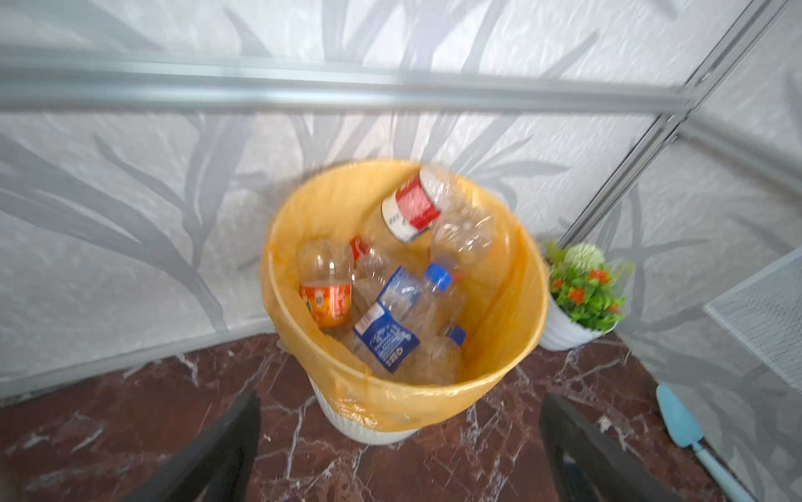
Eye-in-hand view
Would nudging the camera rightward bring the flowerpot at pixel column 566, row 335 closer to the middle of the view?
yes
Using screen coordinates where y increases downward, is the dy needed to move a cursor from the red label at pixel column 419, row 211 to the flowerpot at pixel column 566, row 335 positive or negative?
positive
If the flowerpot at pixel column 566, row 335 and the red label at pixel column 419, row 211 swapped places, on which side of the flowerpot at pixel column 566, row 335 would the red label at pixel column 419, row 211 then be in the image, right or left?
right
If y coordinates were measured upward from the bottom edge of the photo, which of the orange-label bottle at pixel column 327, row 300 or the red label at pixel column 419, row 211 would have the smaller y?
the orange-label bottle
